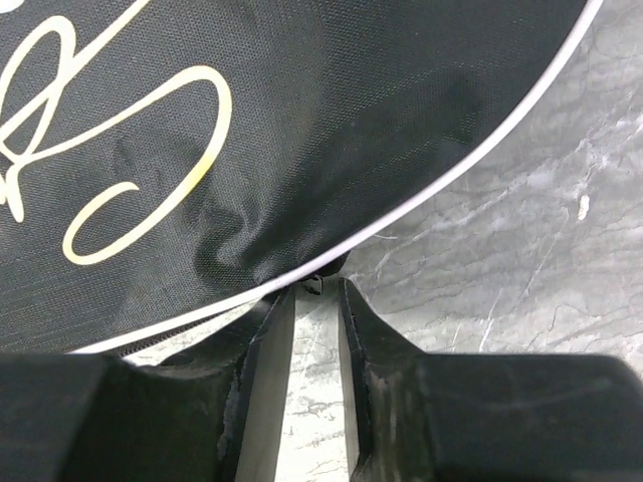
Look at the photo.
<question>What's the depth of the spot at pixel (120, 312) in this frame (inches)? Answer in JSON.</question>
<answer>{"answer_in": 5.6}</answer>
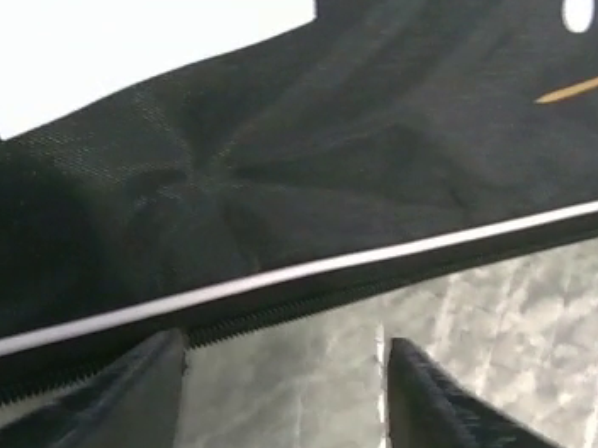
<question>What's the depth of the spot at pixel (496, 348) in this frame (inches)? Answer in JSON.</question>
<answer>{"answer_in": 9.8}</answer>
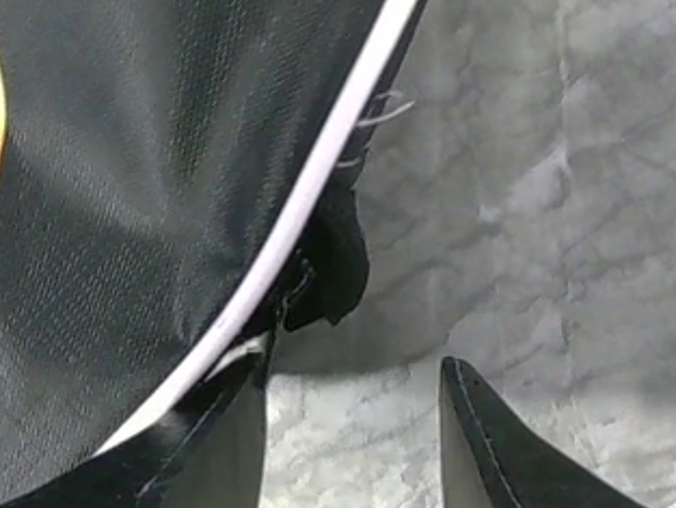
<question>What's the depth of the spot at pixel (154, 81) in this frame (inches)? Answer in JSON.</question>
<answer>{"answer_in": 5.2}</answer>
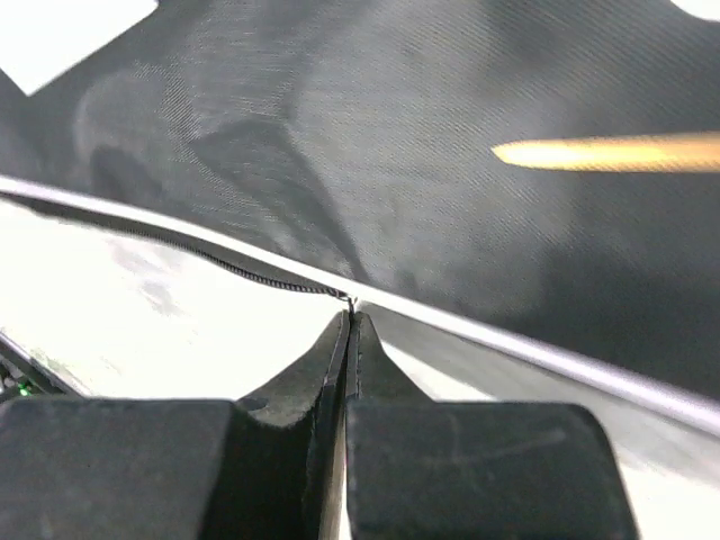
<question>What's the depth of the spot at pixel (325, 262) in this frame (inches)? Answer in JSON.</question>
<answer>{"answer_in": 6.1}</answer>
